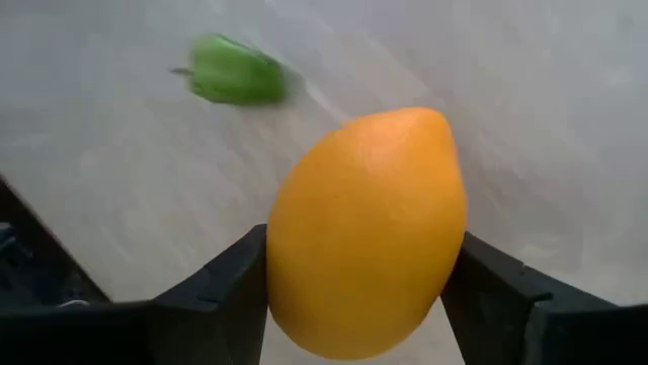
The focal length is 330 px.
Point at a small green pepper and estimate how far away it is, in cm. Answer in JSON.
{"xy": [235, 76], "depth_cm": 12.3}
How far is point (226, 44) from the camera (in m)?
0.122
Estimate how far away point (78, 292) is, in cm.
18.5
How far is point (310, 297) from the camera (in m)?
0.082
